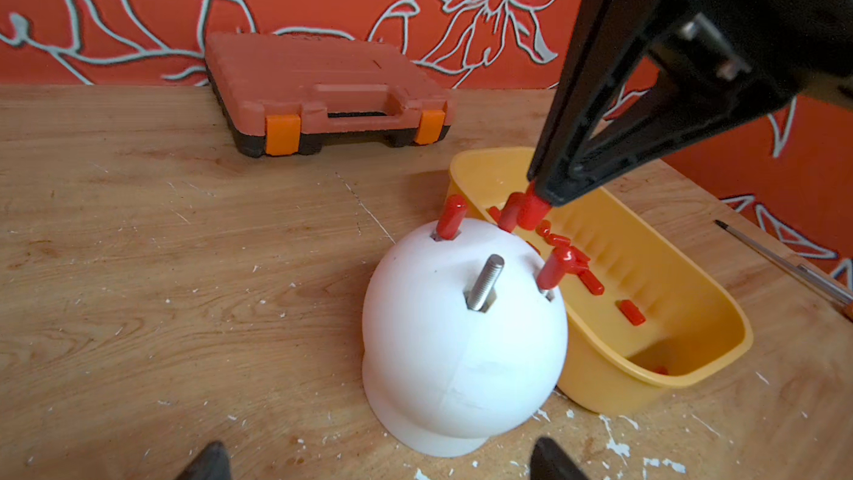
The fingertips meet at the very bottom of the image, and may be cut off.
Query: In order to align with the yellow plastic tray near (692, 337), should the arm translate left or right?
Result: Pretty sure it's right.
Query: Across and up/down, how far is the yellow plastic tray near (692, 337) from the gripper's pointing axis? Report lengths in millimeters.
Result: Move the gripper 261mm to the right and 140mm down.
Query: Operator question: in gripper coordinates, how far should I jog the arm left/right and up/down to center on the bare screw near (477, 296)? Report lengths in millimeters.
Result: In the gripper frame, pointing the fingers straight at the bare screw near (477, 296) calls for a shift of 46mm to the right and 23mm down.
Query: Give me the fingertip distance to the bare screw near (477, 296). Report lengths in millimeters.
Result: The bare screw near (477, 296) is 106mm away.
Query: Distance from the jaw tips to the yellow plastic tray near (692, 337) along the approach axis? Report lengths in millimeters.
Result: 201mm in the pointing direction.
